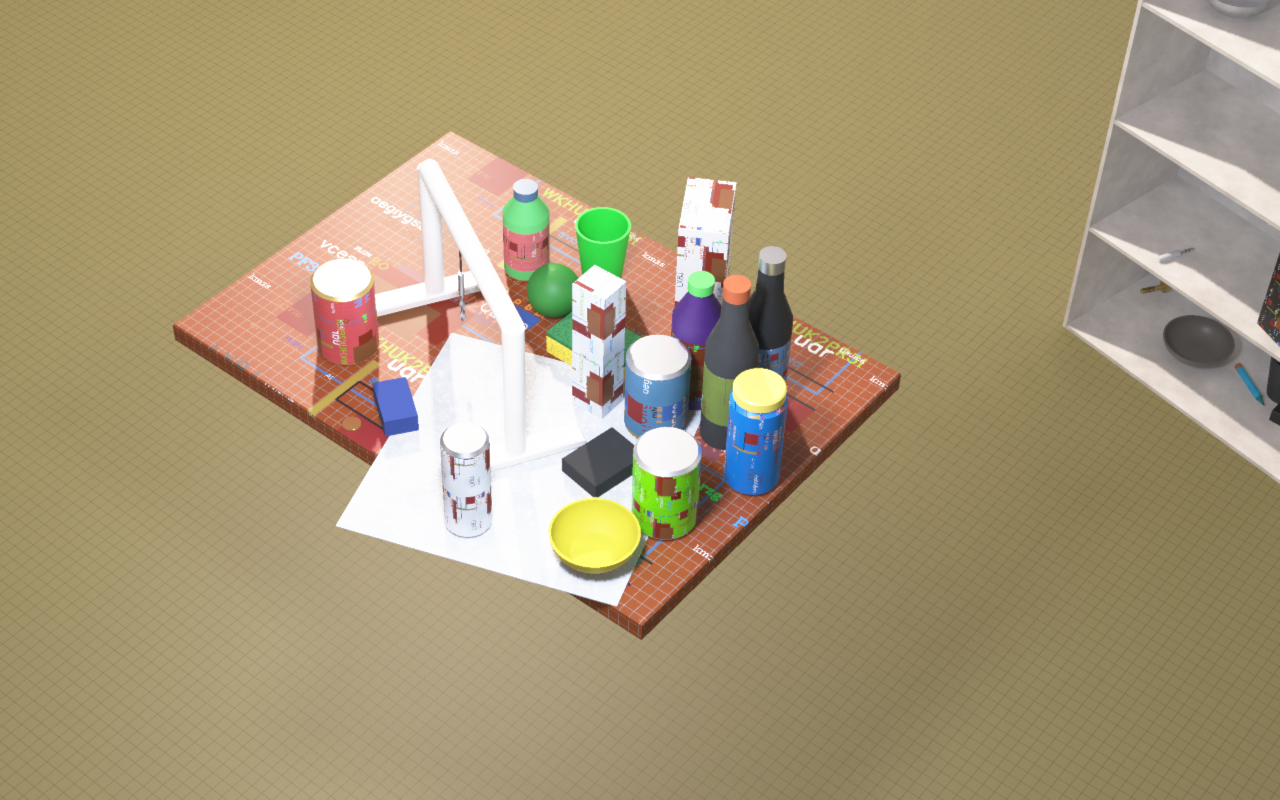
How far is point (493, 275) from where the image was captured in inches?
90.34

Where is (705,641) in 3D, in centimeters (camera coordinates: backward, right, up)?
(-331.1, 10.4, -38.3)

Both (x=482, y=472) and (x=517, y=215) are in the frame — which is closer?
(x=482, y=472)

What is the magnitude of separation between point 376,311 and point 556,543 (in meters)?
0.395

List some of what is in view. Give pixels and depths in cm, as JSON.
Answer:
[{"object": "can", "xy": [466, 479], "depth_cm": 223.3}, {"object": "bottle", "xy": [525, 231], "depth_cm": 255.0}]

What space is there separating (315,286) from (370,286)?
63 mm

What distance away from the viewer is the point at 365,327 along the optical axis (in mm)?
2458

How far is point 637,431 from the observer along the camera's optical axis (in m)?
2.404

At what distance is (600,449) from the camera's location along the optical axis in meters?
2.374

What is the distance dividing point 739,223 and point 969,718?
47.53 inches

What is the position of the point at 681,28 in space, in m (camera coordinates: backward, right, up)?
(-4.486, 0.089, 0.798)

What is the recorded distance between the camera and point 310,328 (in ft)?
8.319

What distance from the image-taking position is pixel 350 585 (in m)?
3.372

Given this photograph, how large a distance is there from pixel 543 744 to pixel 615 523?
0.947 m

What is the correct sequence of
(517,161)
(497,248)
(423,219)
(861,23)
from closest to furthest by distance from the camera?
(423,219), (497,248), (517,161), (861,23)

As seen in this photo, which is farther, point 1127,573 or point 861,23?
point 861,23

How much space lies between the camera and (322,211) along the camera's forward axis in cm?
402.6

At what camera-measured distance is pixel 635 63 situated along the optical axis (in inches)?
172.94
